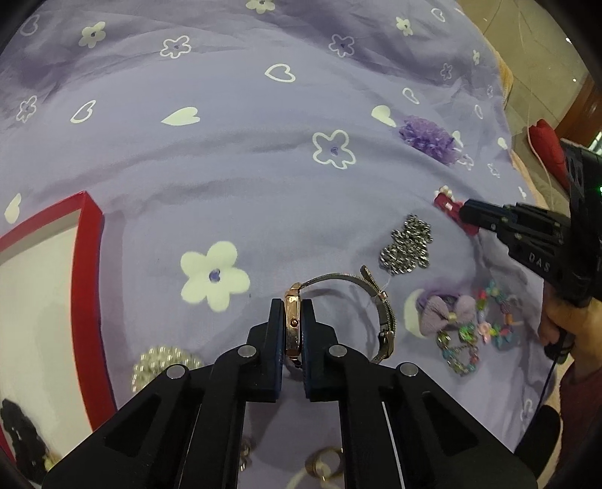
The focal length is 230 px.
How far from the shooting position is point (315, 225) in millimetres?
160

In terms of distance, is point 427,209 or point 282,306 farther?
point 427,209

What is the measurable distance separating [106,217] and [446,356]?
0.278 m

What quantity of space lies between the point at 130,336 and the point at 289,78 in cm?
30.4

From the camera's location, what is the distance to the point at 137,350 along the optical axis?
0.105m

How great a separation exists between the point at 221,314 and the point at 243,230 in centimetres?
5.5

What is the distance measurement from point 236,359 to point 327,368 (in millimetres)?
32

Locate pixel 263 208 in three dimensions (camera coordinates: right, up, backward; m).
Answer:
(-0.018, 0.027, -0.156)

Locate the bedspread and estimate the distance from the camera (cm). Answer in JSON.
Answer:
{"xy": [233, 169], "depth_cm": 16.3}

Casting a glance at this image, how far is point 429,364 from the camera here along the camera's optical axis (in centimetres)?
13.0

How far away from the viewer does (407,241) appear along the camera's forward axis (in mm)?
170

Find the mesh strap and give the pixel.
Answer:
(380, 305)

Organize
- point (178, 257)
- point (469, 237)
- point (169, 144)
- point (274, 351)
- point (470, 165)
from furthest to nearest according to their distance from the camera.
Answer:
1. point (470, 165)
2. point (469, 237)
3. point (169, 144)
4. point (178, 257)
5. point (274, 351)

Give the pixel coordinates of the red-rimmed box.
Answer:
(88, 286)

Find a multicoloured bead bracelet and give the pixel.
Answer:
[493, 320]

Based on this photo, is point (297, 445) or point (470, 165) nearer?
point (297, 445)

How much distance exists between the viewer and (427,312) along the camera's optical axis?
139 millimetres

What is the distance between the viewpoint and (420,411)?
47 mm

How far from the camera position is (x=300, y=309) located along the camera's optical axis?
0.111 metres

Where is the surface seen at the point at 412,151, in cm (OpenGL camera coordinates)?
(13.2, 10.5, -21.3)

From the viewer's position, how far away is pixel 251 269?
0.457ft
